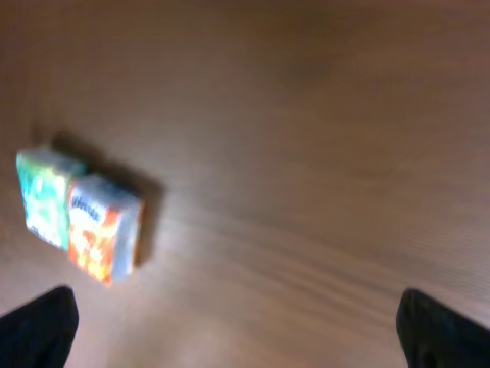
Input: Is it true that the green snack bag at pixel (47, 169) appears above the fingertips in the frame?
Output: yes
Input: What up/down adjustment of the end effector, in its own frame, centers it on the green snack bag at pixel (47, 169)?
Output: down 0.023 m
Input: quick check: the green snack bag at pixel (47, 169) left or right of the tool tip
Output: left
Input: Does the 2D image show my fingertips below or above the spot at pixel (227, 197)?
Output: below
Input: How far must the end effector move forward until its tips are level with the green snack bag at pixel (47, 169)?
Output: 0.158 m
